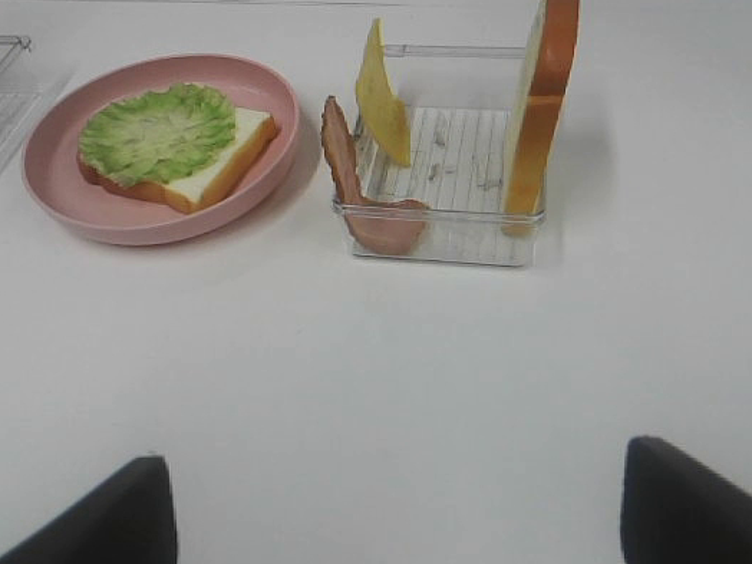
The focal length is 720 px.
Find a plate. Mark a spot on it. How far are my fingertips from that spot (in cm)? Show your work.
Where the fingertips would meet: at (388, 495), depth ≈ 12.0 cm
Plate: at (105, 217), depth ≈ 51.7 cm
Forward = object depth − fingertip depth = 51.7 − 12.0 = 39.7 cm
Right of the fingertips ≈ -20.2 cm
Down from the fingertips ≈ -9.7 cm
Straight-line distance = √(forward² + right² + down²) = √(39.7² + (-20.2)² + (-9.7)²) = 45.6 cm
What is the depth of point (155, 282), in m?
0.484
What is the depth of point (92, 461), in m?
0.401
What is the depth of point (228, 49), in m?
0.663
